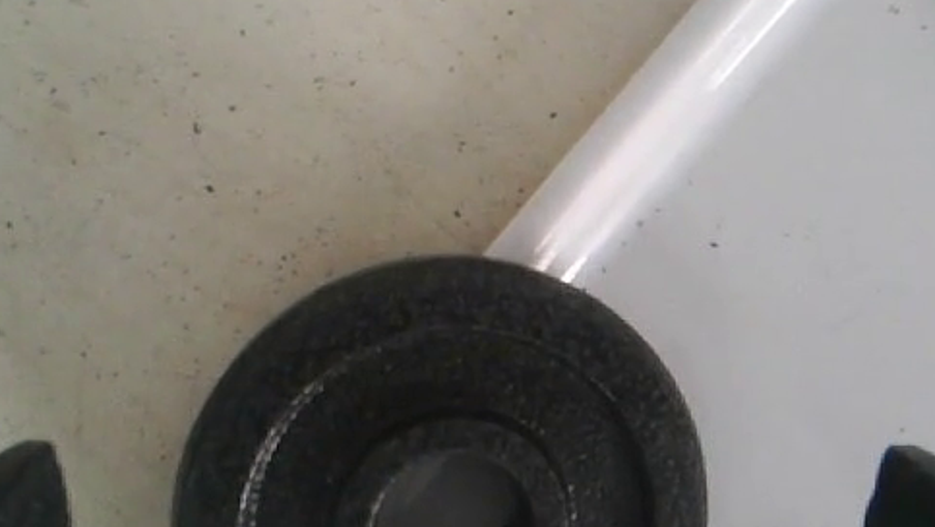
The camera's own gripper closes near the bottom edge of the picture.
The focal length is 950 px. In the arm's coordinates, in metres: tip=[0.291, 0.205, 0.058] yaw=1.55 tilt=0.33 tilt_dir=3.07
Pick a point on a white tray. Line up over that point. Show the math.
White tray: at (870, 217)
Going straight down, the gripper lands at: (466, 441)
Gap right in the image: about 0.079 m
Gap up in the image: about 0.039 m
Image right, in the arm's axes = (cos(yaw), sin(yaw)) = (cos(1.55), sin(1.55)) = (0.021, 1.000)
Image up, in the arm's axes = (-sin(yaw), cos(yaw)) = (-1.000, 0.021)
Move = gap right * image right + gap up * image up = 0.079 * (0.021, 1.000) + 0.039 * (-1.000, 0.021) = (-0.037, 0.080) m
Goal = tip + move = (0.291, 0.205) + (-0.037, 0.080) = (0.254, 0.285) m
Distance to move = sqrt((-0.037)^2 + 0.080^2) = 0.088 m
Lined up before the move (within 0.02 m)? 0.088 >= 0.02, so no
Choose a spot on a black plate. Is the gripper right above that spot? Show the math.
Black plate: at (446, 520)
Going straight down, the gripper lands at: (466, 441)
Gap right in the image: about -0.003 m
Gap up in the image: about -0.018 m
Image right, in the arm's axes = (cos(yaw), sin(yaw)) = (cos(1.55), sin(1.55)) = (0.021, 1.000)
Image up, in the arm's axes = (-sin(yaw), cos(yaw)) = (-1.000, 0.021)
Move = gap right * image right + gap up * image up = -0.003 * (0.021, 1.000) + (-0.018) * (-1.000, 0.021) = (0.018, -0.003) m
Goal = tip + move = (0.291, 0.205) + (0.018, -0.003) = (0.309, 0.202) m
Distance to move = sqrt(0.018^2 + (-0.003)^2) = 0.018 m
Lined up (within 0.02 m)? 0.018 < 0.02, so yes
